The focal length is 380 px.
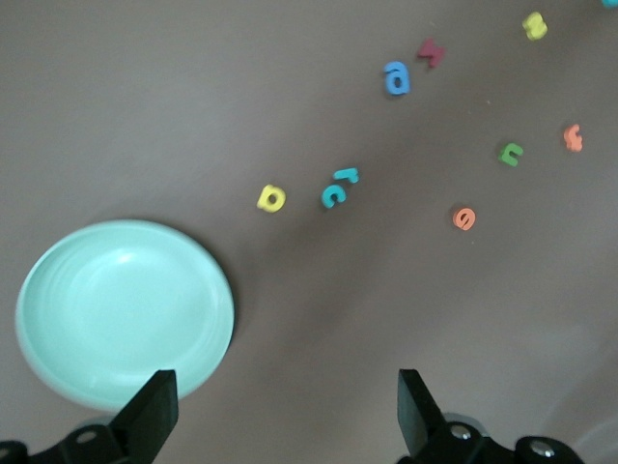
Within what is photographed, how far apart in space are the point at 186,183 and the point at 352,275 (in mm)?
210

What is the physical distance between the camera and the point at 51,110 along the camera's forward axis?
34.6 cm

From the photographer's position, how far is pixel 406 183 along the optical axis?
430mm

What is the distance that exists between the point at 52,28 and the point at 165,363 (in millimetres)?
341

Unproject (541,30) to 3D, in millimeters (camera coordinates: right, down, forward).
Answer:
(264, -237, 427)

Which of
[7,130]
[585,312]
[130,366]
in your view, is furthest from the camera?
[585,312]

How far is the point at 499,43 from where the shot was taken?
423 mm

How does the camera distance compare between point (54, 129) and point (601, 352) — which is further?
point (601, 352)

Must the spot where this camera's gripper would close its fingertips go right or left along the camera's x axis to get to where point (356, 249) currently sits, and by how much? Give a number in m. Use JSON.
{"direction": "right", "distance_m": 0.062}

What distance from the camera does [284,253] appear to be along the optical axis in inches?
16.36

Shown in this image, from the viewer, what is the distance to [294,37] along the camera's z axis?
0.38 metres

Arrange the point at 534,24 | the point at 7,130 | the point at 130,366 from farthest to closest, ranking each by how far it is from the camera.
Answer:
1. the point at 534,24
2. the point at 130,366
3. the point at 7,130

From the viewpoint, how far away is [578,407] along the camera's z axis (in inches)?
21.53

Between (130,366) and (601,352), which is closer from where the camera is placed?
(130,366)

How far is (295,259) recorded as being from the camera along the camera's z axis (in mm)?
419

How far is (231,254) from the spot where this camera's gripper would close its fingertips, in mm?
255

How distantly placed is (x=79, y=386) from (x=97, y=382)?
0.050 ft

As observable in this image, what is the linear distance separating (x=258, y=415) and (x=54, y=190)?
0.33m

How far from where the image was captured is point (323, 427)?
46.5cm

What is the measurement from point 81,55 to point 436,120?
366 millimetres

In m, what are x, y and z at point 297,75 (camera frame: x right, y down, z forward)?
(-0.015, -0.165, 0.385)

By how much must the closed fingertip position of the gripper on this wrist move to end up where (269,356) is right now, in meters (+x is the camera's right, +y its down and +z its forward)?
(-0.038, 0.077, 0.269)

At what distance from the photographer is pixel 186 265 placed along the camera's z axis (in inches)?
15.15

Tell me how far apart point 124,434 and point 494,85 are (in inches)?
18.86

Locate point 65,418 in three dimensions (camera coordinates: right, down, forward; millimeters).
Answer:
(-266, 196, 400)

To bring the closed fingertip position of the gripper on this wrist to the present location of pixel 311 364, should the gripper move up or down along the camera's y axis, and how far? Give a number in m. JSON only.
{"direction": "down", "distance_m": 0.091}
